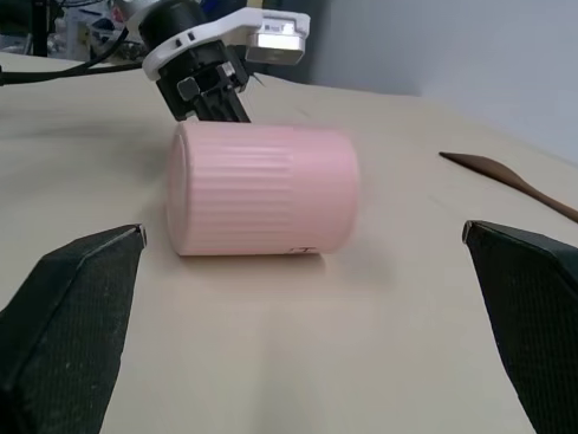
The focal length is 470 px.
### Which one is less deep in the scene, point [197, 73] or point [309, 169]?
point [309, 169]

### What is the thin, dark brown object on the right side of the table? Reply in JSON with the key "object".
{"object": "wooden-looking utensil"}

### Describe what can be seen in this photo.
A pink ribbed cylinder lies on its side on a pale tabletop, between two dark gripper fingers at the edges of the view. Behind it is part of a black and white robot arm with a cable, and a thin brown utensil lies off to the right. A plain grey-white wall fills the upper right.

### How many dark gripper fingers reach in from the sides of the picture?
There are two gripper fingers, one on each side.

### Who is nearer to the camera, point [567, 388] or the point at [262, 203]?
point [567, 388]

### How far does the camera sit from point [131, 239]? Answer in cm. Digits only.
9.5

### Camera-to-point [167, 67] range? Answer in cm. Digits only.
30.6

